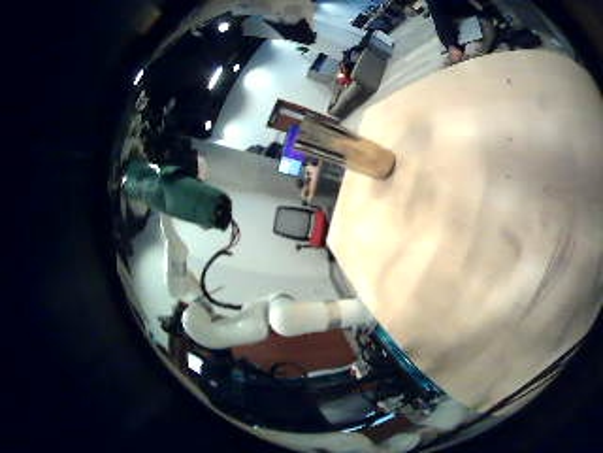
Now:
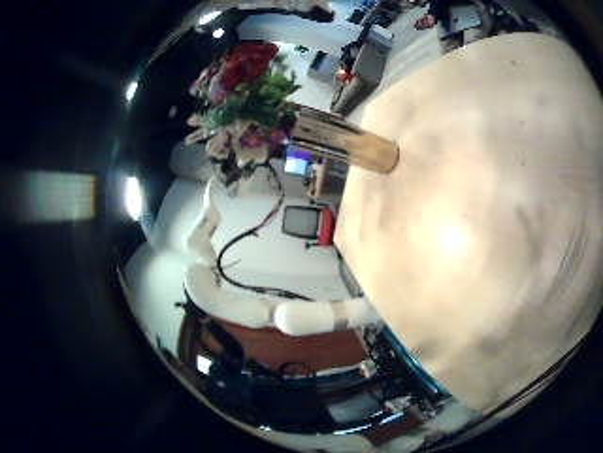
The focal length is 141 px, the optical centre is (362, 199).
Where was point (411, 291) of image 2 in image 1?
[404, 293]
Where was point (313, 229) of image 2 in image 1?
[305, 230]
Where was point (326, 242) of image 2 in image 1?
[318, 244]
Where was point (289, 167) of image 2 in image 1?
[283, 167]
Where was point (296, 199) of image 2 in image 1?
[289, 200]
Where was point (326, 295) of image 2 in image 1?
[316, 296]
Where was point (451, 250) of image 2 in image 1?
[442, 254]
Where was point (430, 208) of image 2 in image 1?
[424, 215]
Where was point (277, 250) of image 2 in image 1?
[268, 250]
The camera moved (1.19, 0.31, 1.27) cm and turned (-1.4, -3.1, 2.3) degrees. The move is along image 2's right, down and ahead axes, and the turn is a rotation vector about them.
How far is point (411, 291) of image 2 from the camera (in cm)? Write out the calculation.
In image 1: (404, 293)
Lens distortion: too large to triangulate
Estimated depth: about 26.1 cm
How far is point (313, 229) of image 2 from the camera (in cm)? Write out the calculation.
In image 1: (305, 230)
Lens distortion: small
Corrected for the turn = (305, 230) rotated by (1.4, 3.1, -2.3) degrees = (315, 228)
Shift in x = 315 - 313 = 2 px, too small to triangulate
Estimated depth: about 188.7 cm
